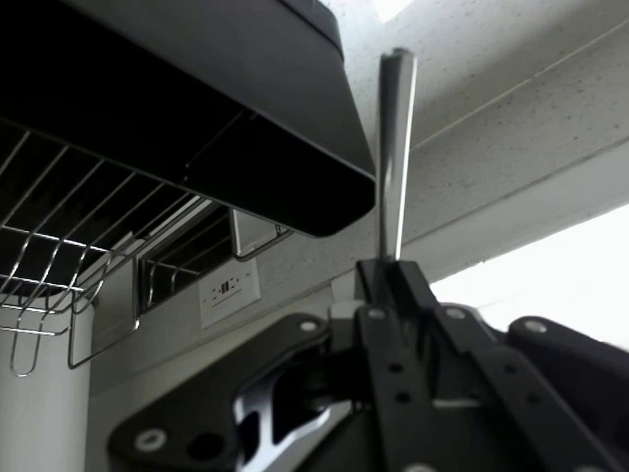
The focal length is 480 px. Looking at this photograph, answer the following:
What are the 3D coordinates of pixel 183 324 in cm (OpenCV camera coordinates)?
(-19.9, 13.5, 72.4)

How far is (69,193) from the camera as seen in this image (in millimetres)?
363

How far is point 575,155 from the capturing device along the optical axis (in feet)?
1.409

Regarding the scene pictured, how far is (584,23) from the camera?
0.431 m

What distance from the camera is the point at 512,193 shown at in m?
0.457

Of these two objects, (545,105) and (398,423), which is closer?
(398,423)

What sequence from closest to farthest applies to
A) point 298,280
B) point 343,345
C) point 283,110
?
point 343,345
point 283,110
point 298,280

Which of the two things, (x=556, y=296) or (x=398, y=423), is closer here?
(x=398, y=423)

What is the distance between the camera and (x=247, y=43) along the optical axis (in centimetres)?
20.8

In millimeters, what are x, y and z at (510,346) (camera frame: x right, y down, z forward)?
(46, 26, 116)

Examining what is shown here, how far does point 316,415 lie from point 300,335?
23mm

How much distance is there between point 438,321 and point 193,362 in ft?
2.068

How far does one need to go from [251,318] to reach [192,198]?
0.882 ft

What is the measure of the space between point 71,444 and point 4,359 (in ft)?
0.439

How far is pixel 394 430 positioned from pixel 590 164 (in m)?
0.418

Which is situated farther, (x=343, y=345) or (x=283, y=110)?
(x=283, y=110)

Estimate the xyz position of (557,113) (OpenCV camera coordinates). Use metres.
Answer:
(0.222, -0.112, 0.451)

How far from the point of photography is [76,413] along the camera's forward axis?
59.0 cm

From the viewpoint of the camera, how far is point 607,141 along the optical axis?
0.416 meters

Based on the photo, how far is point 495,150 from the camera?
479 millimetres

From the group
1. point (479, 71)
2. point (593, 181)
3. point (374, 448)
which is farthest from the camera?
point (479, 71)

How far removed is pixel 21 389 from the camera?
1.801ft

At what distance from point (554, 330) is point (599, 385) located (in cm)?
1.7
